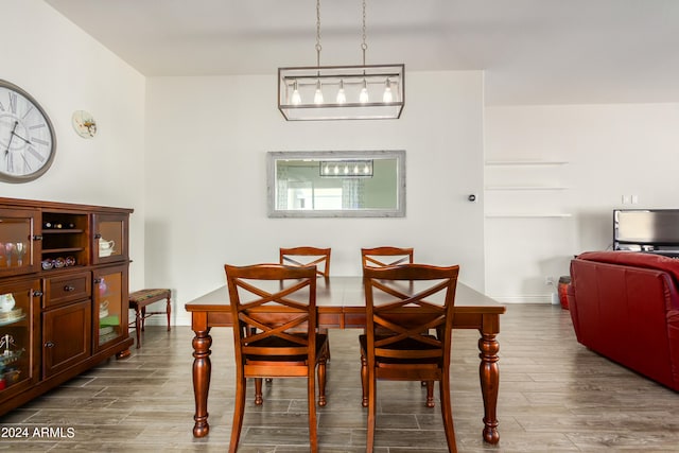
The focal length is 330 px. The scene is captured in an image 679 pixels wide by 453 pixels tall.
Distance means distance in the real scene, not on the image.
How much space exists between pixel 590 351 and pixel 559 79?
2.94 meters

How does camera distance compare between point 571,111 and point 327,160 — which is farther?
point 571,111

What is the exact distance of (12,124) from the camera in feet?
7.41

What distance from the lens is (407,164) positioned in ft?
11.9

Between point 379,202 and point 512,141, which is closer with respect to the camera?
point 379,202

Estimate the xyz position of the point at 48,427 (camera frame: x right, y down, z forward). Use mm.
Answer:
(-1590, 1095, 1826)

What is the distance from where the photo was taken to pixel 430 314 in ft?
5.35

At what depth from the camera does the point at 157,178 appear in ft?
12.3

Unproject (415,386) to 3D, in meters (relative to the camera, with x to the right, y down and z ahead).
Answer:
(0.52, 1.10, 2.30)

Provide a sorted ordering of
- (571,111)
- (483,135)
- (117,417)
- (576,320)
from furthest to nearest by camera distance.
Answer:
1. (571,111)
2. (483,135)
3. (576,320)
4. (117,417)

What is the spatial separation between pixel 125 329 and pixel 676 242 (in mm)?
6183

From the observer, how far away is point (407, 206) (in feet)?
11.9

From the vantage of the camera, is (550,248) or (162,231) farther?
(550,248)

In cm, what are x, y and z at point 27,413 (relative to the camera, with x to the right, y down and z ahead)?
(-183, 109, 196)

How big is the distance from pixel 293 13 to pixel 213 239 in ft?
7.76

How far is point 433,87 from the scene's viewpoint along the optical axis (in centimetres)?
363

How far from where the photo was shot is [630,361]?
2420 millimetres

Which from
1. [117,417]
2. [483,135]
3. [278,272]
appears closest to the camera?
[278,272]

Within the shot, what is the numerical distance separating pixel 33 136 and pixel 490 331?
3284 mm

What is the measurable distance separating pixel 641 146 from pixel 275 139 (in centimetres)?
501

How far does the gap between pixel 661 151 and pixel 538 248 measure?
2.14 m

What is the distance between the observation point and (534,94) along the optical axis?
4.31m

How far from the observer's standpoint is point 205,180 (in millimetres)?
3744
